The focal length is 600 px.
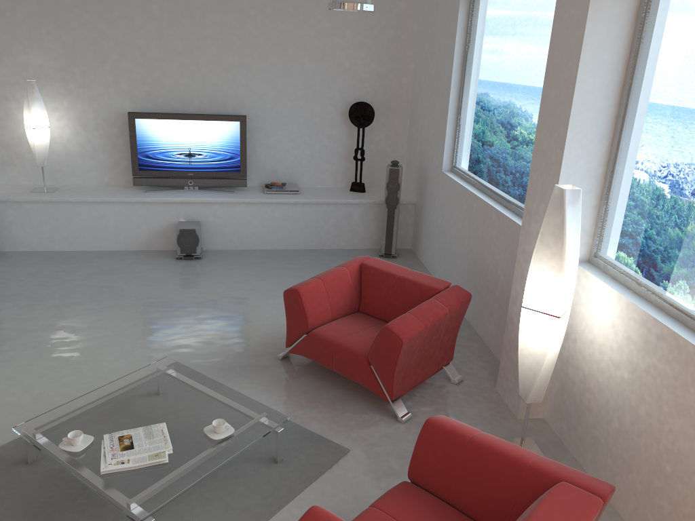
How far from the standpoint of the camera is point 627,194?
357 centimetres

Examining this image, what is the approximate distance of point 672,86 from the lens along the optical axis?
3.18m

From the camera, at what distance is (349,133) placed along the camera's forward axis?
7709 mm

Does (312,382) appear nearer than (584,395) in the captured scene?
No

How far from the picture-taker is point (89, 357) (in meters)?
4.82

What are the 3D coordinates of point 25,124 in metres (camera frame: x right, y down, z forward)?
(-3.62, -1.53, 6.77)

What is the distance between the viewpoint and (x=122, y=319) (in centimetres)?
547

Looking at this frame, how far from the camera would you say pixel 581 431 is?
384 centimetres

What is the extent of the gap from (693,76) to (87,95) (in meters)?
6.35

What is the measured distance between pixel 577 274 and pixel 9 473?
3663 mm

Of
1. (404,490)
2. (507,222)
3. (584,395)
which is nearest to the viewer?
(404,490)

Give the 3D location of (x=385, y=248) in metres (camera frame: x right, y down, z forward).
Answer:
(0.46, -0.14, 7.34)

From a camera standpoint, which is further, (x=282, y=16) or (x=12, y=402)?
(x=282, y=16)

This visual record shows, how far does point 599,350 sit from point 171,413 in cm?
263

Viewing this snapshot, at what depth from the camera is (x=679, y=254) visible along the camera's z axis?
3143 millimetres

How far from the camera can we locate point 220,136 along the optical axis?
7227 mm

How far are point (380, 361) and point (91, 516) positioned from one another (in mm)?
1964

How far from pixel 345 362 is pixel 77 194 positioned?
4.34 metres

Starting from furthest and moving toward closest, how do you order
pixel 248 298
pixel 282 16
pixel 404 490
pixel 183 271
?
pixel 282 16, pixel 183 271, pixel 248 298, pixel 404 490

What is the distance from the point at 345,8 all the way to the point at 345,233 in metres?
3.27

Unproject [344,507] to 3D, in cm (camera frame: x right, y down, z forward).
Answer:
(-2, 140, 340)

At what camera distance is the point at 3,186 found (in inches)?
281

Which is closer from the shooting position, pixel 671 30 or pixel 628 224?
pixel 671 30
